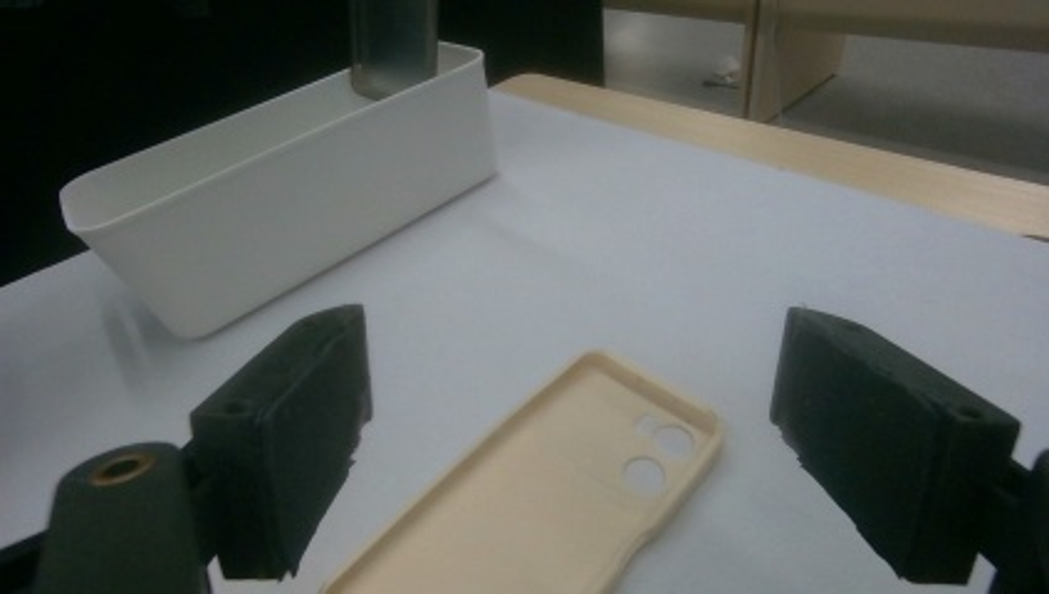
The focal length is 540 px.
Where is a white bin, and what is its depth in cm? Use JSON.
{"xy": [216, 216], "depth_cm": 31.1}
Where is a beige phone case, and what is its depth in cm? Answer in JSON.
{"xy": [533, 523], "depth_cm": 21.5}
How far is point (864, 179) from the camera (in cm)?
38.7
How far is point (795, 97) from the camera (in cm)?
185.2
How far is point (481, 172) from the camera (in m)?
0.42
